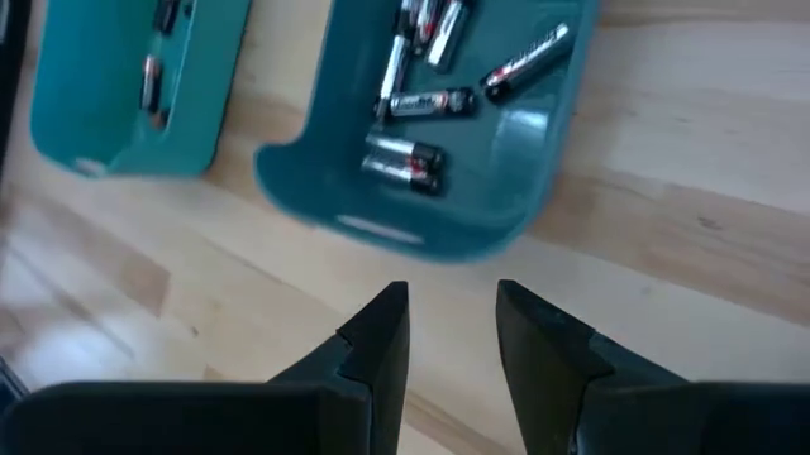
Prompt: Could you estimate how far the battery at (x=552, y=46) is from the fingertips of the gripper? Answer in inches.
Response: About 6.1 inches straight-line.

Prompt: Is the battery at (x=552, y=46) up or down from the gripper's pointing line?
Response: Shift up.

